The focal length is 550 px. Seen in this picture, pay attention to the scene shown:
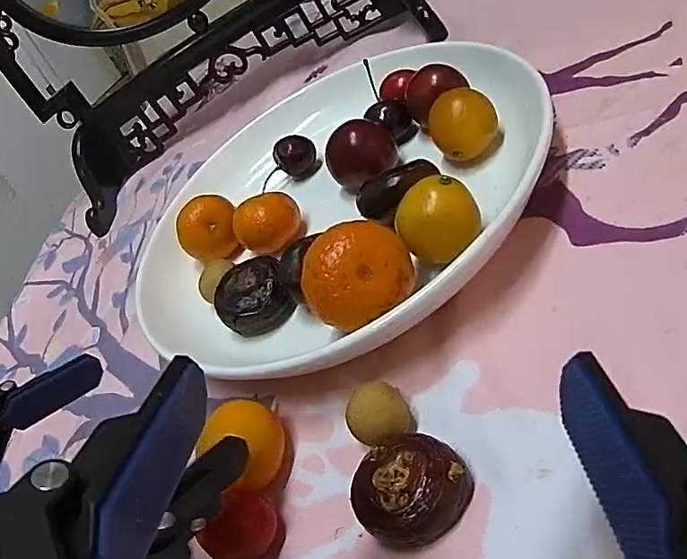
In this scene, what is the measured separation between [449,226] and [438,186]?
1.8 centimetres

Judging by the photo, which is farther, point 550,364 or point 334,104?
point 334,104

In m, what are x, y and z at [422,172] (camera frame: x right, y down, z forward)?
(0.036, -0.049, 0.247)

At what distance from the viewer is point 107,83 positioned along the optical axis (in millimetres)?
1459

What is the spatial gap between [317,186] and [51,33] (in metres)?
0.336

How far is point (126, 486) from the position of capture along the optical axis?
81 millimetres

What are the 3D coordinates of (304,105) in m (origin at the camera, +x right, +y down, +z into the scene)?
(-0.030, -0.127, 0.393)

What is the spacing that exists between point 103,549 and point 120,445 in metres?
0.022

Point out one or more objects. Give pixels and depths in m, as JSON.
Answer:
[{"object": "yellow-orange fruit", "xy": [253, 431], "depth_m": 0.215}, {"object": "white oval plate", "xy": [519, 79], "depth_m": 0.271}, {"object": "dark brown fruit", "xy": [411, 492], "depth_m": 0.170}, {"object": "red fruit", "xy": [240, 528], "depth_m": 0.192}, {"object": "small tan fruit", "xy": [378, 411], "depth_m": 0.198}]

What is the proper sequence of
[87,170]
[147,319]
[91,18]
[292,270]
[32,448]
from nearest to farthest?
[292,270], [147,319], [32,448], [91,18], [87,170]

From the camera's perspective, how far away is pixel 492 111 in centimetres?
26.5

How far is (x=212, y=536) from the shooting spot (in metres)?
0.193

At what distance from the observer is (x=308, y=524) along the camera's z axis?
0.665 ft

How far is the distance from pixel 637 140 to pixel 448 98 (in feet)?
0.324

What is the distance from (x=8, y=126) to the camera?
1.212m

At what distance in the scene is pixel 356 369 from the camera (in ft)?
0.788

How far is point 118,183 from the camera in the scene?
56.8 centimetres

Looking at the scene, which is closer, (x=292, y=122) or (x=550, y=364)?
(x=550, y=364)
